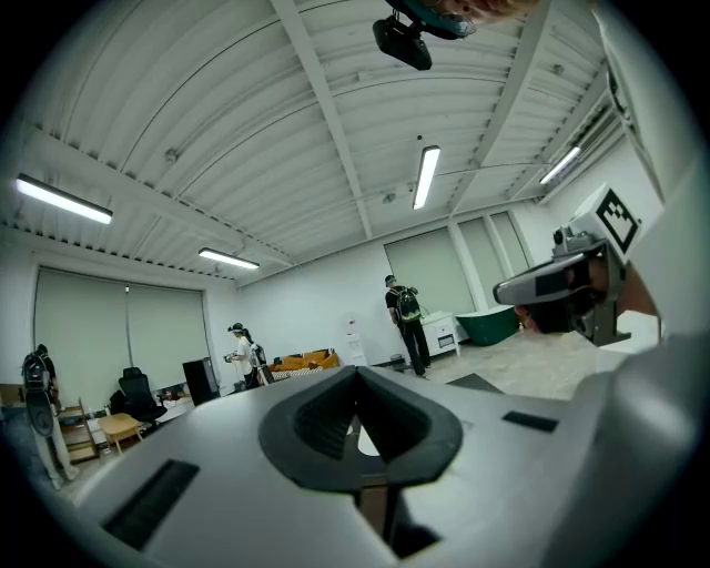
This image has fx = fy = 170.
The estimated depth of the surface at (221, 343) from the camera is 3.45 m.
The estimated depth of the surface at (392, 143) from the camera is 1.61 m.
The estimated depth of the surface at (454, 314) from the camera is 3.52 m.
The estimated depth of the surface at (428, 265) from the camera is 3.76 m.
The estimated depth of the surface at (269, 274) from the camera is 4.12 m.
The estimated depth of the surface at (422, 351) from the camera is 2.70 m.
